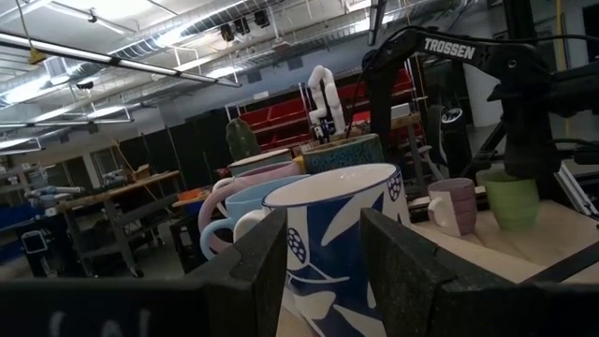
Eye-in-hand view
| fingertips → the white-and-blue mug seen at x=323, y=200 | 3.7 cm. |
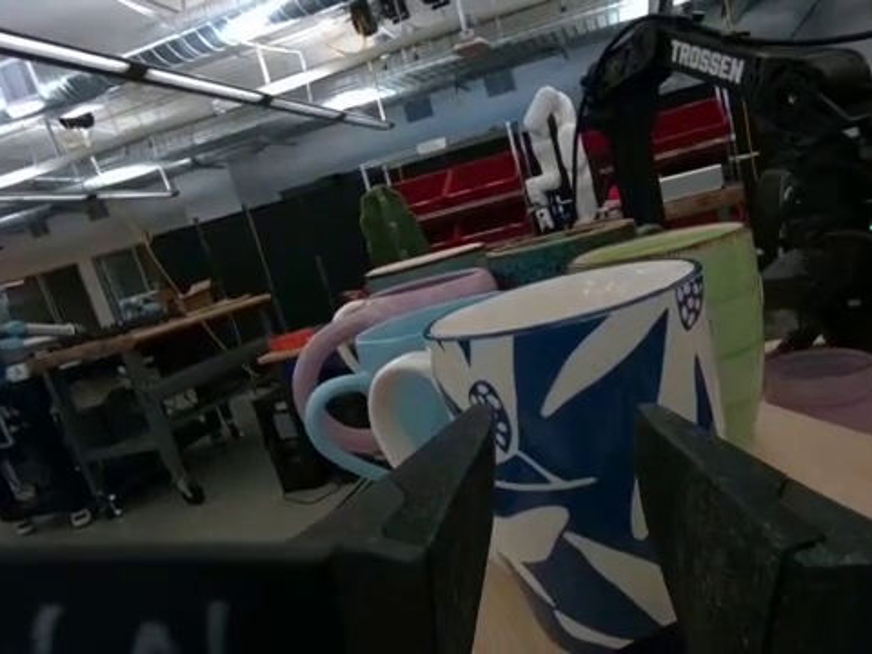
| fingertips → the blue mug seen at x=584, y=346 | 3.5 cm. |
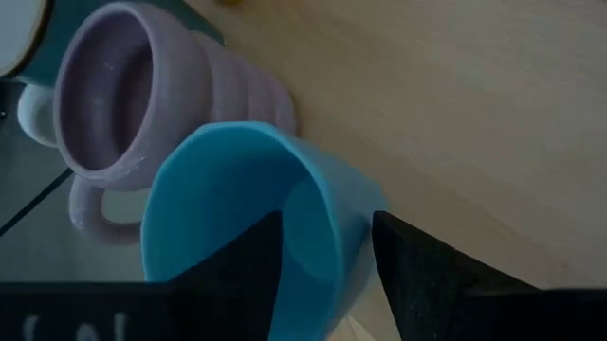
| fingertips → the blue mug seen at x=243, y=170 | 5.3 cm. |
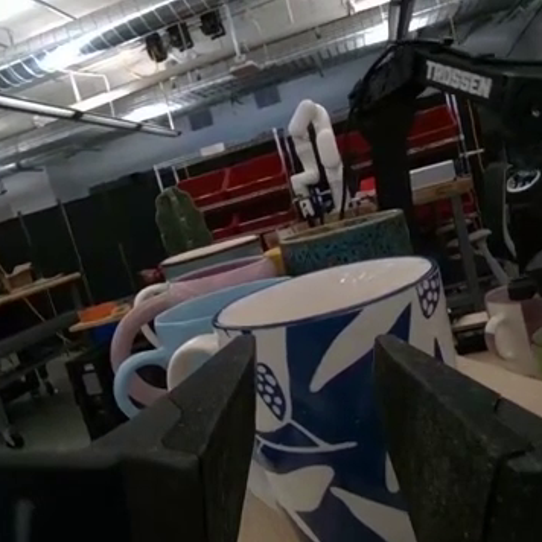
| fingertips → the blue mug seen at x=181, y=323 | 15.4 cm. |
